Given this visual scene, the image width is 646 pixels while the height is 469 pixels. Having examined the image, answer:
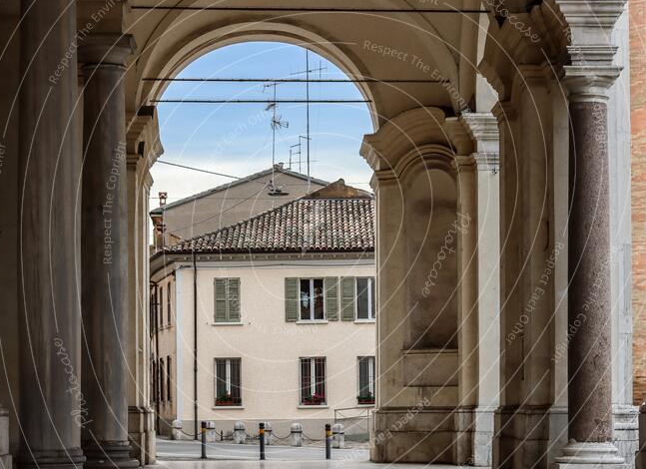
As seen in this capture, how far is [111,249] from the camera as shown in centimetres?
1762

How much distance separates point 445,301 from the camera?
28831mm

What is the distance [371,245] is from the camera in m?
59.7

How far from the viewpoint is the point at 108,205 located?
58.1 ft

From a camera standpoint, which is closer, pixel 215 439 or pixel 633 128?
pixel 633 128

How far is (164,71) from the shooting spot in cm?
2846

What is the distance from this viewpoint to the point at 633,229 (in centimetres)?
2758

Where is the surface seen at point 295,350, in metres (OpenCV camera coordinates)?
(-1.09, 4.54, 59.97)

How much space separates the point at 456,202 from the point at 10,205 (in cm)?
1518

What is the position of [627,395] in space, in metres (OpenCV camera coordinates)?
(3.95, 2.09, 19.96)

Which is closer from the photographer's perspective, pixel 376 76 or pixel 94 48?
pixel 94 48

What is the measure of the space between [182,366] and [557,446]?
141 feet

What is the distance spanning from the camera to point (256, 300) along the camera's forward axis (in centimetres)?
6129

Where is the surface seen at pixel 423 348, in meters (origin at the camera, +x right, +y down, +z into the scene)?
(1.88, 2.13, 28.61)

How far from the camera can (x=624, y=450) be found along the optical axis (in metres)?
19.5

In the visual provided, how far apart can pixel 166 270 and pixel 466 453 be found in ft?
120

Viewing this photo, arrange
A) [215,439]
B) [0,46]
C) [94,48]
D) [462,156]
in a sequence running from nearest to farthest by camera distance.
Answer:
[0,46]
[94,48]
[462,156]
[215,439]

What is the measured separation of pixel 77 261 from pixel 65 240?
14.7 inches

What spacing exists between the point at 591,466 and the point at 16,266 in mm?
6916

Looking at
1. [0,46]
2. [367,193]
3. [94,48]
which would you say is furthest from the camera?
[367,193]

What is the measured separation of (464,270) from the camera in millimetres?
27169

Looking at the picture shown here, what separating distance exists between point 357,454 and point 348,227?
24.2 metres

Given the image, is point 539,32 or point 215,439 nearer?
point 539,32
